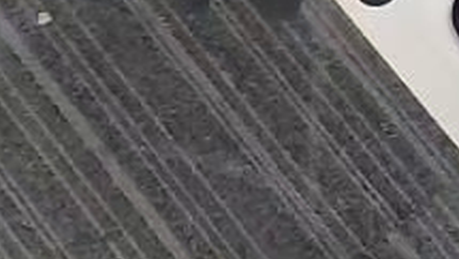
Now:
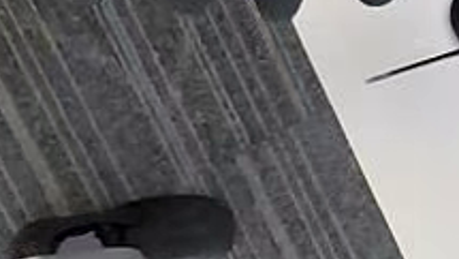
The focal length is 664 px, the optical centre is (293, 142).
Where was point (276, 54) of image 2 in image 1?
[403, 126]
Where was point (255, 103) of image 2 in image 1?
[393, 178]
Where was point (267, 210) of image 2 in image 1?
out of view
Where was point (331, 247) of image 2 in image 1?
out of view
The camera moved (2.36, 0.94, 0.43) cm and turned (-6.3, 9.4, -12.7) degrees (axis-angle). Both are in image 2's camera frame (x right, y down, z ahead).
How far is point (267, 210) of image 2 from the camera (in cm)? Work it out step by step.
Match in image 1: out of view, so can't triangulate
Estimated depth ≈ 60.9 cm
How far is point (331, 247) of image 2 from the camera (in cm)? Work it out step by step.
Match in image 1: out of view, so can't triangulate
Estimated depth ≈ 61.8 cm
